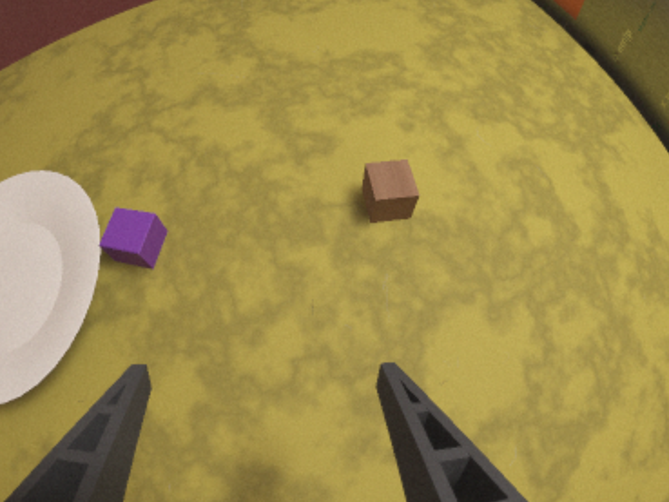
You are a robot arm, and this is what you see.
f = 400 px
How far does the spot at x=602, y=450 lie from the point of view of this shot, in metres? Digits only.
0.194

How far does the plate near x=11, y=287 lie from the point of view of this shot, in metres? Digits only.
0.217

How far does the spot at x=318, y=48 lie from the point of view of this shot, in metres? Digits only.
0.327

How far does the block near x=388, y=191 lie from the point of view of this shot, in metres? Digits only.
0.230

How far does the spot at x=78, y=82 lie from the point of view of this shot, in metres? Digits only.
0.314

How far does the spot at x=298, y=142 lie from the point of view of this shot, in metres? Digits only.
0.278

